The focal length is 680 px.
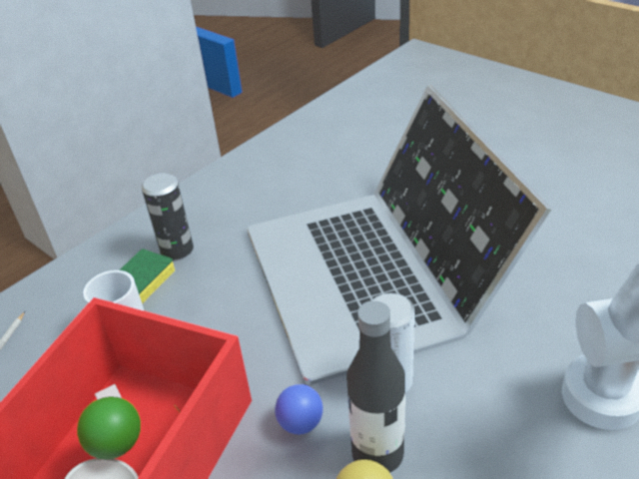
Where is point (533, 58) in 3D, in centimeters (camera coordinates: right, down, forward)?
(44.6, -37.8, 142.7)

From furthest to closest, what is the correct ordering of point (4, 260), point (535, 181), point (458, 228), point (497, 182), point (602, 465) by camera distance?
1. point (4, 260)
2. point (535, 181)
3. point (458, 228)
4. point (497, 182)
5. point (602, 465)

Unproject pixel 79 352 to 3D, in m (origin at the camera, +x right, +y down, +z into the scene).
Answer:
(-0.288, 0.136, 0.820)

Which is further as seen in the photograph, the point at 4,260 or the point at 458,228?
the point at 4,260

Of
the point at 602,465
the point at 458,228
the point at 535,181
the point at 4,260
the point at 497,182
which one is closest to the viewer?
the point at 602,465

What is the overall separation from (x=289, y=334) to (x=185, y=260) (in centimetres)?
24.2

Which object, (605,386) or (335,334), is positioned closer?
(605,386)

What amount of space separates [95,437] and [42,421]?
108 millimetres

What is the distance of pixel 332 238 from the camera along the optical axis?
3.475 feet

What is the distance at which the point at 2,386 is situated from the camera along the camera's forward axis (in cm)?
89.6

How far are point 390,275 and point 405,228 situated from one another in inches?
3.75

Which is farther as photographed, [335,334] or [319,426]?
[335,334]

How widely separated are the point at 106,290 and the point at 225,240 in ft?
0.725

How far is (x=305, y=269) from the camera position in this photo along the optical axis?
1.010 metres

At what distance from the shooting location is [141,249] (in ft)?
3.444

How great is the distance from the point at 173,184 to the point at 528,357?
21.38 inches

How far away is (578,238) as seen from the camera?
1039 mm

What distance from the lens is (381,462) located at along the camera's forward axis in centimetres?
74.6

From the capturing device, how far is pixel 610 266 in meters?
0.987

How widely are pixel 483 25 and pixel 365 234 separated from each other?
0.666 metres

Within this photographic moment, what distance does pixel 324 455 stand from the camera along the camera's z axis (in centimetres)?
78.6

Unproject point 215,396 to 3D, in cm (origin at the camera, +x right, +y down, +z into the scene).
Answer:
(-11.4, 17.2, 74.9)

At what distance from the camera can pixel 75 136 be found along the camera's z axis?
223.6 centimetres
